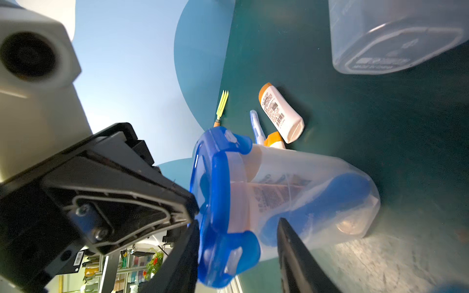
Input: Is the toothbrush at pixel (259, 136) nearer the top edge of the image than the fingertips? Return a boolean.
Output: True.
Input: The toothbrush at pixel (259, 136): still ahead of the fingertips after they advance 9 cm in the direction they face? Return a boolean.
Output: true
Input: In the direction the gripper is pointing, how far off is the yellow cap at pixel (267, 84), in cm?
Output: Depth-wise, along the approach, the yellow cap at pixel (267, 84) lies in front of the fingers by 24.2 cm.
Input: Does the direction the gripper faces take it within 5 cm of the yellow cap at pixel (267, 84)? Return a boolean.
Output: false
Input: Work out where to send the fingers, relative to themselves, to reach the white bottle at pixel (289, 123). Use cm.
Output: Seen from the gripper's frame, the fingertips reach the white bottle at pixel (289, 123) by moving 7.1 cm right, 0.5 cm up and 14.2 cm forward.
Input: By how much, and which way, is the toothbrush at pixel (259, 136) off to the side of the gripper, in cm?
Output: Measured left/right from the fingertips, the toothbrush at pixel (259, 136) sits 4.4 cm right.
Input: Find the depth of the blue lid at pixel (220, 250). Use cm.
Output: From the look of it, the blue lid at pixel (220, 250) is 7.9 cm from the camera.
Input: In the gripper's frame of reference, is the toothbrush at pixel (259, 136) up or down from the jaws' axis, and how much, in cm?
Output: In the gripper's frame, the vertical correction needed to align with the toothbrush at pixel (259, 136) is 4.9 cm down.
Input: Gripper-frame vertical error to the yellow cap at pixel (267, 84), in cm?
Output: For the arm to point straight at the yellow cap at pixel (267, 84), its up/down shift in the gripper's own frame is 3.4 cm up.
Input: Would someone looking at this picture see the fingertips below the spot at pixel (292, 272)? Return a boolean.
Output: False.
